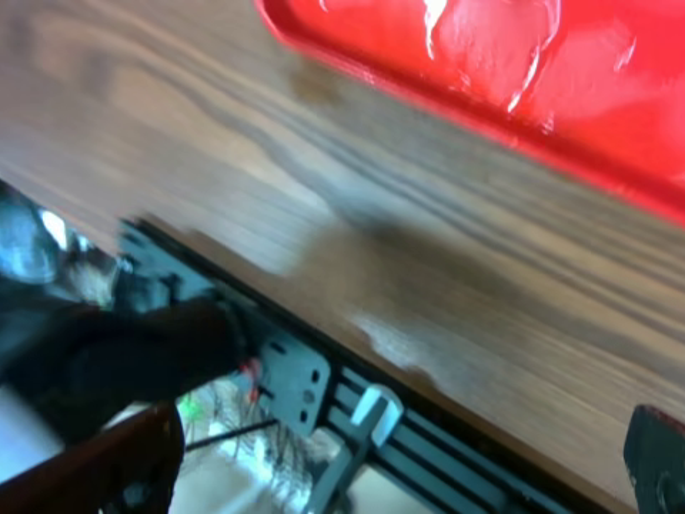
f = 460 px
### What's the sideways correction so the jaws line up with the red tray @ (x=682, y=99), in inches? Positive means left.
-4.9

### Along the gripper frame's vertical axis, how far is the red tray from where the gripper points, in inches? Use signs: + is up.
1.9

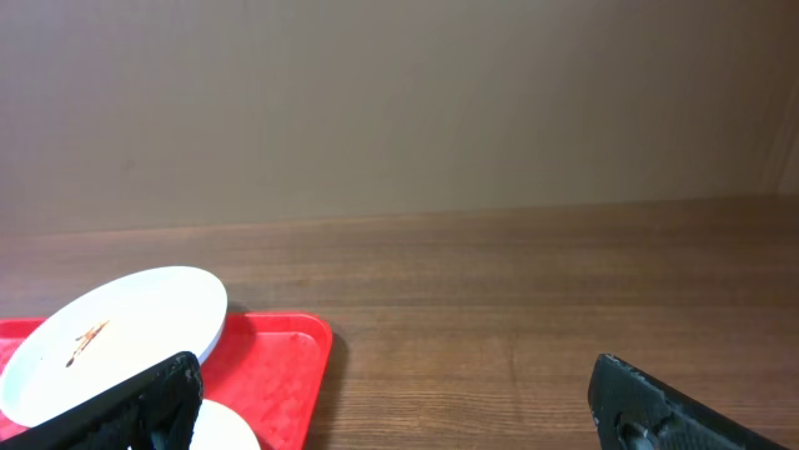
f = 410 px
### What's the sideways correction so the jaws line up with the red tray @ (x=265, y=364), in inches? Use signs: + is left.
4.6

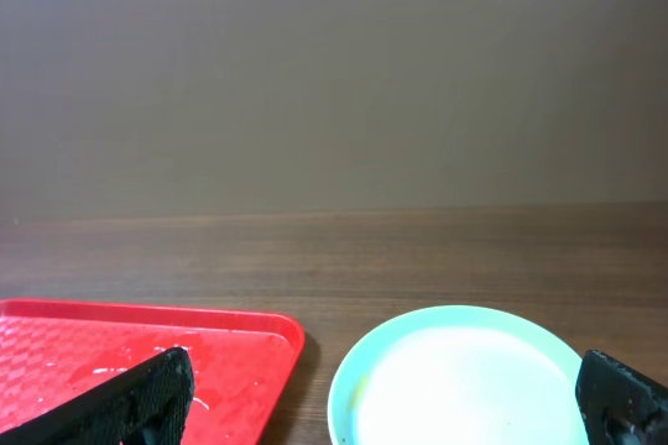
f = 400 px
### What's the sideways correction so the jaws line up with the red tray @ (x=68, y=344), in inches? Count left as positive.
12.4

